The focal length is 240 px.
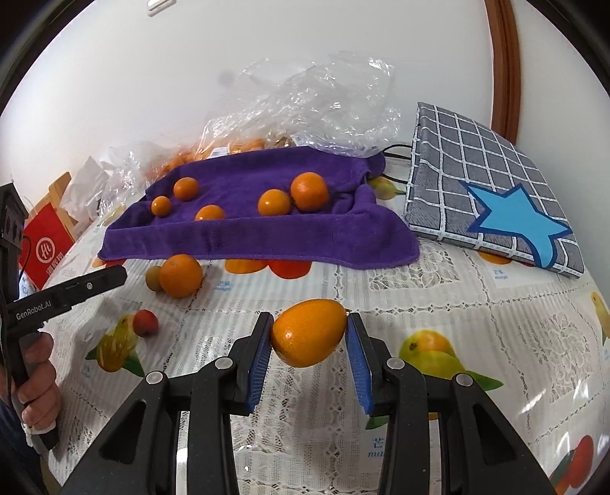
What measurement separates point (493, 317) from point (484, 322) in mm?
11

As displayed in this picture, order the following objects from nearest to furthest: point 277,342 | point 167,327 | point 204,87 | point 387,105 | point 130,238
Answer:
point 277,342, point 167,327, point 130,238, point 387,105, point 204,87

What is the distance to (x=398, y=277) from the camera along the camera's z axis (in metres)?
0.18

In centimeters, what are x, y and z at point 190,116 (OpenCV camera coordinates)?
(-30.2, -36.3, 45.9)

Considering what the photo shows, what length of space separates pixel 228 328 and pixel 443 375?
5.95 inches

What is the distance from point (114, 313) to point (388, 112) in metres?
0.43

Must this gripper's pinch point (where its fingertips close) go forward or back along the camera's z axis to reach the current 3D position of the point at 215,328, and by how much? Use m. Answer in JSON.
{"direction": "forward", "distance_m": 0.032}

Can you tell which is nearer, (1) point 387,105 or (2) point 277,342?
(2) point 277,342

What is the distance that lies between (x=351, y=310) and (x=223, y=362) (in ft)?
0.34

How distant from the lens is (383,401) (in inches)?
2.49

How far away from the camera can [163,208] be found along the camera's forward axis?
0.934 ft

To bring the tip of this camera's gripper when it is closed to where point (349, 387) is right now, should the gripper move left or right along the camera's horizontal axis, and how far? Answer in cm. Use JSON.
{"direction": "right", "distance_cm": 2.2}

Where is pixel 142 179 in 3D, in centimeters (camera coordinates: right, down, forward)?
(-34.4, -16.4, 37.4)

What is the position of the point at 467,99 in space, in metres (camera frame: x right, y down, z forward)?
(0.374, -0.378, 0.360)

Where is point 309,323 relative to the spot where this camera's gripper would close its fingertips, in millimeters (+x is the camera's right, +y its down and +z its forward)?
(-1, -7, -25)

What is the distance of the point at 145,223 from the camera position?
0.28 metres

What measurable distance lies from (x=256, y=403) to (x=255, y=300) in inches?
4.48

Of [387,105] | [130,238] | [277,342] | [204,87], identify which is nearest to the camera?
[277,342]

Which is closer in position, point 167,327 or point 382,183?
point 167,327

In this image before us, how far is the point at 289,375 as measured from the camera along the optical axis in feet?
0.43

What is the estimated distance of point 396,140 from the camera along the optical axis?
285 millimetres

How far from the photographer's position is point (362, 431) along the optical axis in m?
0.10

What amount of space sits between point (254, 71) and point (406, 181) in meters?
0.36

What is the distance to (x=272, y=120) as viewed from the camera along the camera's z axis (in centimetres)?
40.8

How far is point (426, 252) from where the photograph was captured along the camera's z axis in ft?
0.63

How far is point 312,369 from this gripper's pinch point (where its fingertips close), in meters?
0.03
